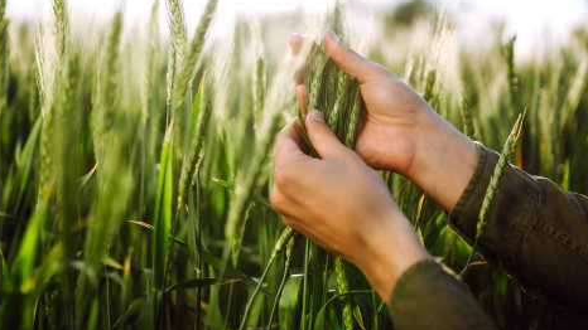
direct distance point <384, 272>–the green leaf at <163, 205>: 203 millimetres.
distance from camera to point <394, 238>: 472 millimetres.
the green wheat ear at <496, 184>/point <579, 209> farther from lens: Point <579, 209>.
